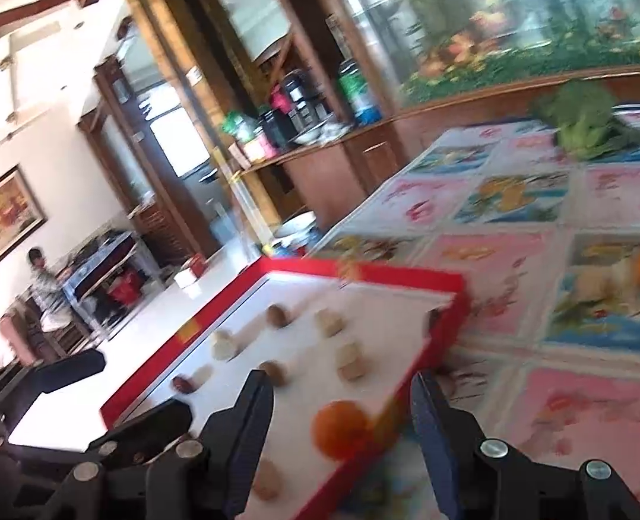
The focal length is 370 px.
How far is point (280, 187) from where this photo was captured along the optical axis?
2.245 metres

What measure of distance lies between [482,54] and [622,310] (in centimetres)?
128.2

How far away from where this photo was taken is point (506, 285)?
0.255 m

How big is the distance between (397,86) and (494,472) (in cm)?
160.0

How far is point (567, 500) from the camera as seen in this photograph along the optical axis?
0.172 feet

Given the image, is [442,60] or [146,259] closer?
[442,60]

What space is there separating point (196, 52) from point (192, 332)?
6.813 ft

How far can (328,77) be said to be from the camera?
151.8 cm

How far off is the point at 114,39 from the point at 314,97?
2401 mm

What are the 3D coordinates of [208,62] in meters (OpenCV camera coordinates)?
(-0.681, -1.198, 1.908)

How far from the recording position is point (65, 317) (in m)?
2.959

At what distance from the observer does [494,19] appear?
0.989m

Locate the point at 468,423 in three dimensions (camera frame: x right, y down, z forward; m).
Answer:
(0.037, 0.041, 0.081)

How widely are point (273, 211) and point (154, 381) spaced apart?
193.9cm

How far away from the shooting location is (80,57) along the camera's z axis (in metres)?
2.686

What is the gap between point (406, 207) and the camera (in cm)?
46.5

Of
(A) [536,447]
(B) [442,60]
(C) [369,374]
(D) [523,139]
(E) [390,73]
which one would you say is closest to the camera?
(A) [536,447]

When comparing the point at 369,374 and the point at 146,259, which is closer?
the point at 369,374

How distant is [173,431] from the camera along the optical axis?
0.136 meters

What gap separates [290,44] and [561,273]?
201.2 centimetres

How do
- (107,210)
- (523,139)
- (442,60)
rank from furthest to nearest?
(107,210) > (442,60) > (523,139)

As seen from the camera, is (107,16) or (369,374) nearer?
(369,374)

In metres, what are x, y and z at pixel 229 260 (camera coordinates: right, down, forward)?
(-0.833, -0.003, 3.301)
